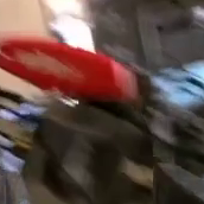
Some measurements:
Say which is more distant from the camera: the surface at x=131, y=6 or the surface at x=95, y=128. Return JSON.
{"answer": "surface at x=131, y=6"}

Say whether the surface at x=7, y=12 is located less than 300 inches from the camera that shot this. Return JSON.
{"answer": true}

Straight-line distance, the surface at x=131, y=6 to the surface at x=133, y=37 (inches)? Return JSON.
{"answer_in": 3}

